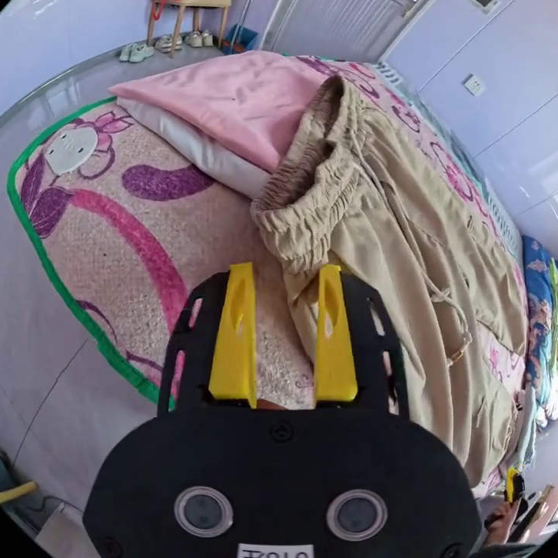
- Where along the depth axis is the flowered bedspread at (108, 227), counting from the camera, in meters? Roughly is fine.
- Roughly 0.14 meters from the viewpoint.
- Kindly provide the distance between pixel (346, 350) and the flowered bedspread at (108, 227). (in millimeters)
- That's roughly 187 millimeters.
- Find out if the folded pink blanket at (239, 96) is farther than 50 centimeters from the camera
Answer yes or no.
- No.
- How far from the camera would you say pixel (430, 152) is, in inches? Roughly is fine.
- 19 inches.
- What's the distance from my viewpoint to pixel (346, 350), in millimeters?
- It's about 74 millimeters away.
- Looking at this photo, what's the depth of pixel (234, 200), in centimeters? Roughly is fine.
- That's 18 centimeters.
